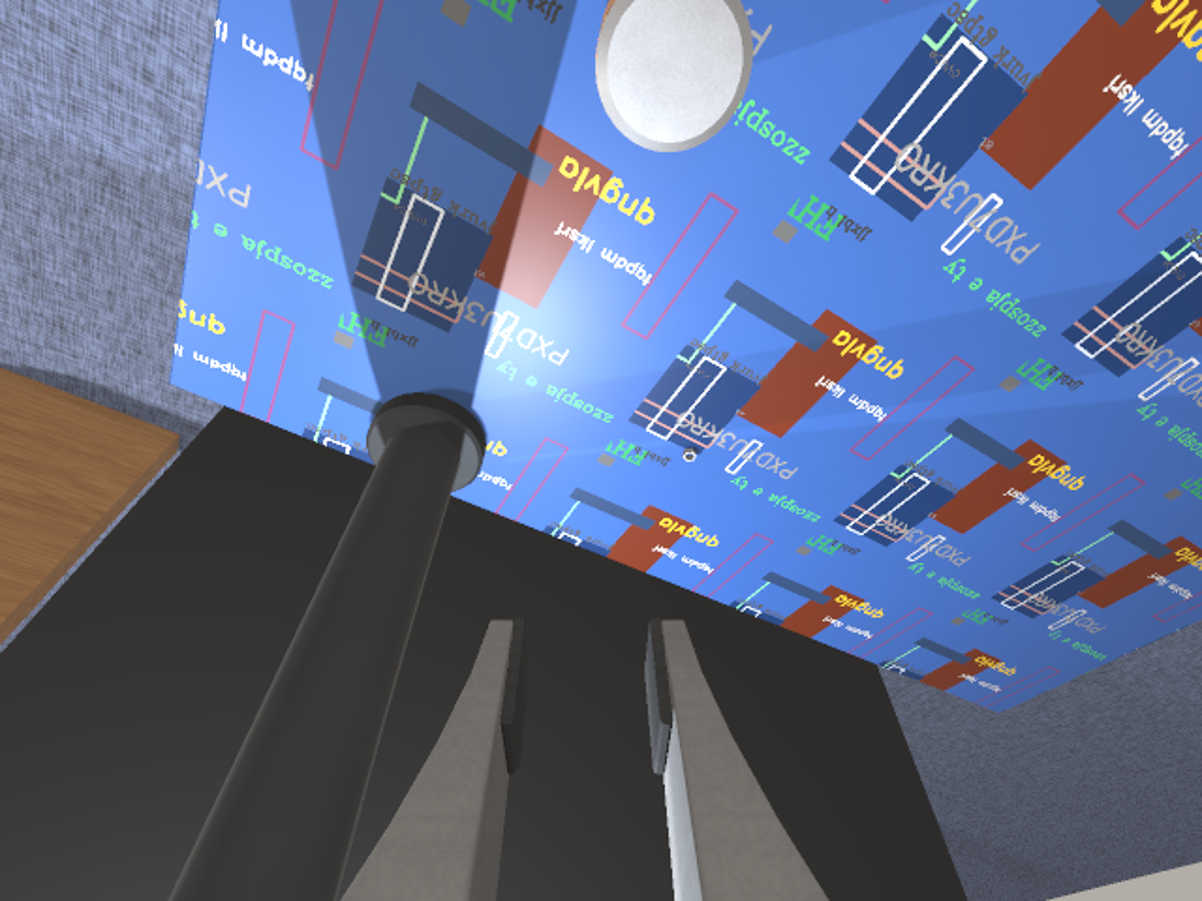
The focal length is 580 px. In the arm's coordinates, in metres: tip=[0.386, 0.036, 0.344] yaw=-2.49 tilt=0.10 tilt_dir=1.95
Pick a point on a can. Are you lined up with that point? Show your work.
Can: at (673, 68)
Where the gripper would land: (604, 167)
Error right in the image ≈ 0.022 m
Error up in the image ≈ 0.062 m
Image right, in the arm's axes = (cos(yaw), sin(yaw)) = (cos(-2.49), sin(-2.49)) = (-0.795, -0.606)
Image up, in the arm's axes = (-sin(yaw), cos(yaw)) = (0.606, -0.795)
Move = error right * image right + error up * image up = 0.022 * (-0.795, -0.606) + 0.062 * (0.606, -0.795) = (0.020, -0.063) m
Target = tip + move = (0.386, 0.036) + (0.020, -0.063) = (0.406, -0.027) m
Length of the move = sqrt(0.020^2 + (-0.063)^2) = 0.066 m
Lined up (within 0.02 m)? 0.066 >= 0.02, so no
